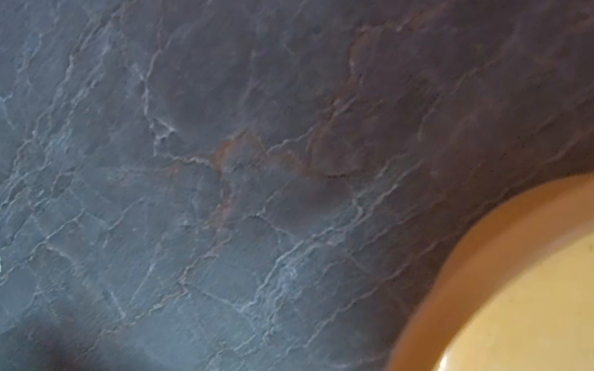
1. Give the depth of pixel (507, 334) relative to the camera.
4.6 inches
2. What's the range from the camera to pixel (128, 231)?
5.9 inches
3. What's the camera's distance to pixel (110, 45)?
5.7 inches
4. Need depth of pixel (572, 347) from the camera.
4.5 inches
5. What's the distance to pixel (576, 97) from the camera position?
4.6 inches
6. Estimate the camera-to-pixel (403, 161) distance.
5.0 inches
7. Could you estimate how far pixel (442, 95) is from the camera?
4.9 inches
